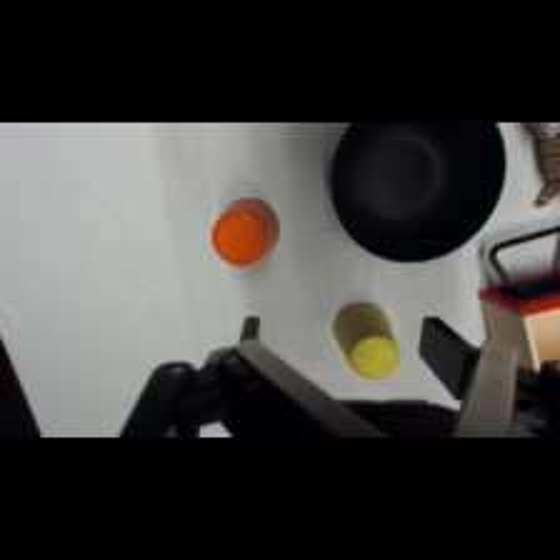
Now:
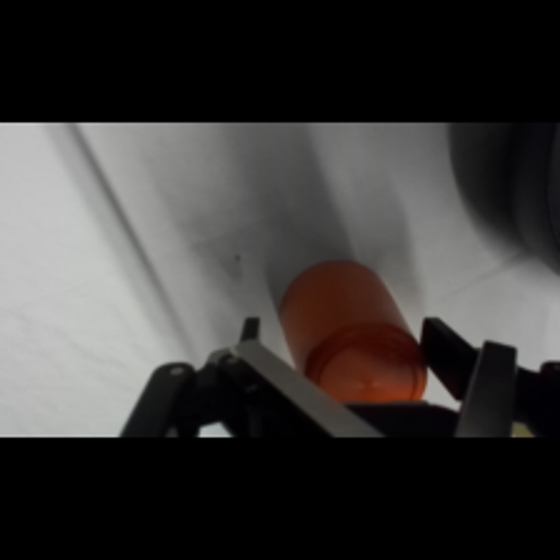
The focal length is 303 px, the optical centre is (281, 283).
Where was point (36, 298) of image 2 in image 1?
[93, 172]
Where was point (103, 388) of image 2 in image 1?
[113, 235]
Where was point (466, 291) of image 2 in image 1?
[319, 234]
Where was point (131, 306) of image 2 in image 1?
[142, 191]
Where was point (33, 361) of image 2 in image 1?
[79, 207]
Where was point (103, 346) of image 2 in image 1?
[121, 210]
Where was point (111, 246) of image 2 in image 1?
[142, 155]
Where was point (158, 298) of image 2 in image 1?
[158, 191]
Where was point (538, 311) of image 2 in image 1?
[354, 257]
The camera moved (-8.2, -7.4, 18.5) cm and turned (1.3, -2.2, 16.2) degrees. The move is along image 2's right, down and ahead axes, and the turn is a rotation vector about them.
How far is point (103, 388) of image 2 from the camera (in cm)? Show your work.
In image 1: (113, 235)
Lens distortion: small
Without the rotation = (113, 235) rotated by (-1.3, 2.2, -16.2) degrees = (122, 289)
Disparity in y = 289 - 388 = -99 px
Pixels from centre = 289 - 283 = 6 px
Depth = (focal length * move down - pixels from centre * move ahead) / disparity = (303 * (-7.4) - 6 * 18.5) / (-99) = (-2242.2 - 111) / (-99) = -2353.2 / (-99) = 23.8 cm
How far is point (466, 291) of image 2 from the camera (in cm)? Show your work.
In image 1: (319, 234)
Lens distortion: small
Without the rotation = (319, 234) rotated by (-1.3, 2.2, -16.2) degrees = (316, 230)
Disparity in x = 316 - 466 = -150 px
Pixels from centre = 316 - 281 = 35 px
Depth = (focal length * move right - pixels from centre * move ahead) / disparity = (303 * (-8.2) - 35 * 18.5) / (-150) = (-2484.6 - 647.5) / (-150) = -3132.1 / (-150) = 20.9 cm
